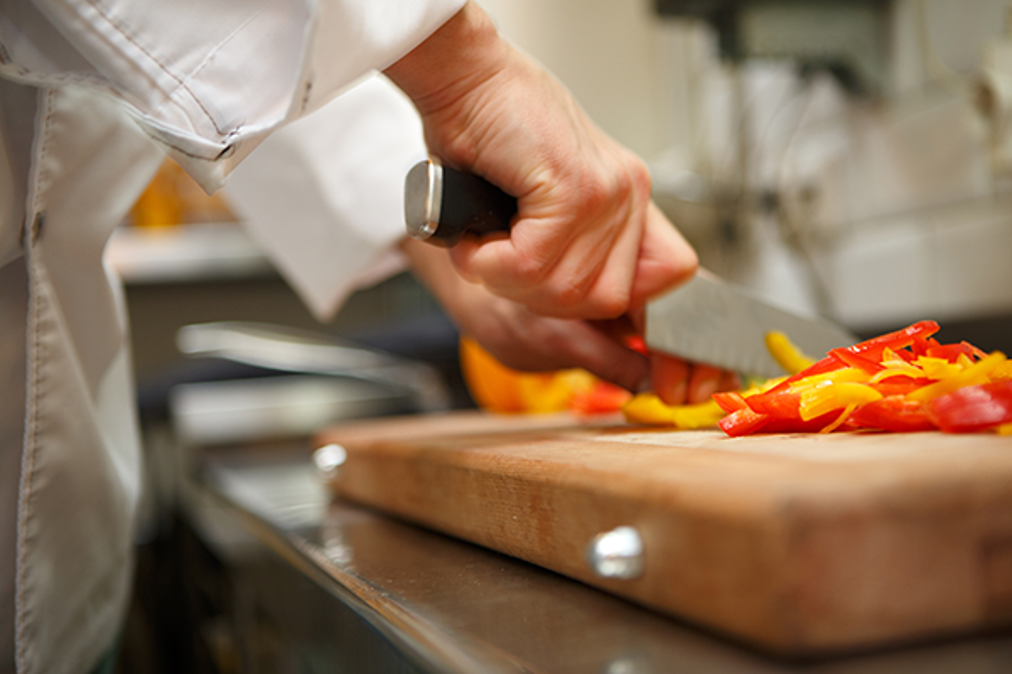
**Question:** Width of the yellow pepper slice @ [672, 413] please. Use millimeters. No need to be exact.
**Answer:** 12

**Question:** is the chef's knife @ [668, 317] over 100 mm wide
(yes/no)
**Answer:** no

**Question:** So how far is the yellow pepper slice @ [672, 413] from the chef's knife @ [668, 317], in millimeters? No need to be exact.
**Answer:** 58

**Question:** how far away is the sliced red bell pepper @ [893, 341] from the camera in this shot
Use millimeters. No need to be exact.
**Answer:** 644

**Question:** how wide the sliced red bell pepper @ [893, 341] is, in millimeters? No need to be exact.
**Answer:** 9

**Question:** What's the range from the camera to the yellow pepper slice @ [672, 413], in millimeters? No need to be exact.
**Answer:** 731

